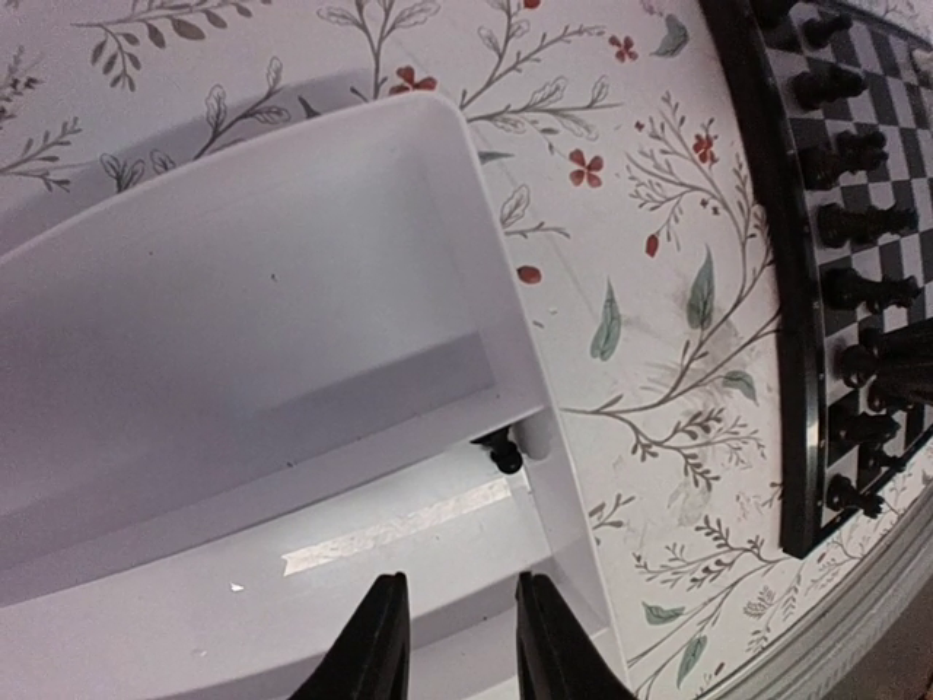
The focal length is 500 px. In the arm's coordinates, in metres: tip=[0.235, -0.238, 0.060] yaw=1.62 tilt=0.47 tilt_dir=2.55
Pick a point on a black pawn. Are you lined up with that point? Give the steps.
Black pawn: at (818, 29)
Where the gripper would land: (412, 500)
Error right in the image ~ 0.186 m
Error up in the image ~ 0.194 m
Image right, in the arm's axes = (cos(yaw), sin(yaw)) = (cos(1.62), sin(1.62)) = (-0.049, 0.999)
Image up, in the arm's axes = (-sin(yaw), cos(yaw)) = (-0.999, -0.049)
Move = error right * image right + error up * image up = 0.186 * (-0.049, 0.999) + 0.194 * (-0.999, -0.049) = (-0.203, 0.176) m
New position = tip + move = (0.235, -0.238) + (-0.203, 0.176) = (0.032, -0.062) m
Length of the move = sqrt((-0.203)**2 + 0.176**2) = 0.269 m
Lined up (within 0.02 m)? 0.269 >= 0.02, so no
